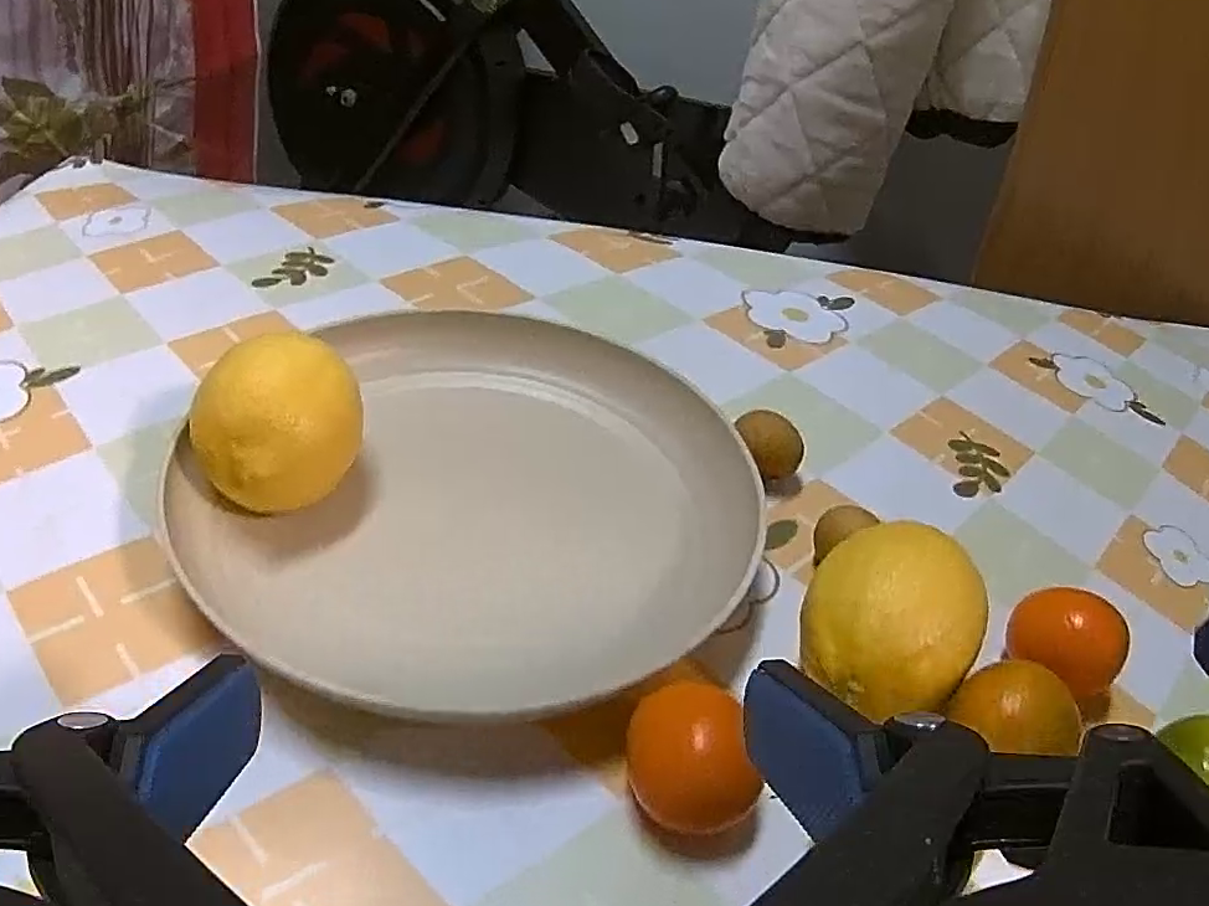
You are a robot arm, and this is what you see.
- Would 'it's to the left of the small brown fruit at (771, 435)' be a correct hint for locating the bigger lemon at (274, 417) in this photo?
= yes
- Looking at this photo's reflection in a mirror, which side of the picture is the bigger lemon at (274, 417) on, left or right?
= right
